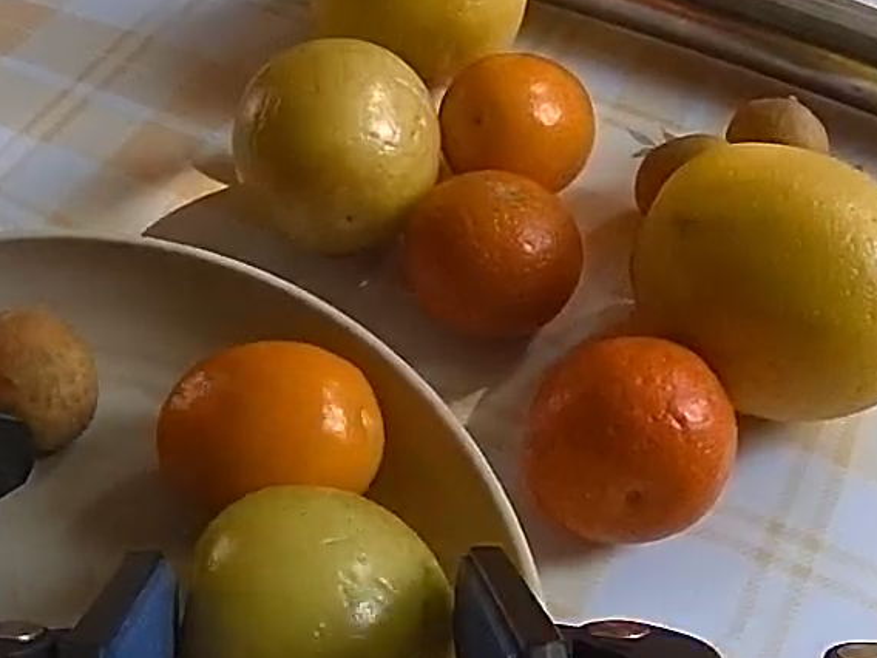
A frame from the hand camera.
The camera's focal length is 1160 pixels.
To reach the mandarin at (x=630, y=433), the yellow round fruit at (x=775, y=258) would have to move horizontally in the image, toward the left.
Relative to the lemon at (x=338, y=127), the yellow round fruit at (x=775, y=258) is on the right in the image.
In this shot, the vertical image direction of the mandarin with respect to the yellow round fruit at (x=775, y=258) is down.
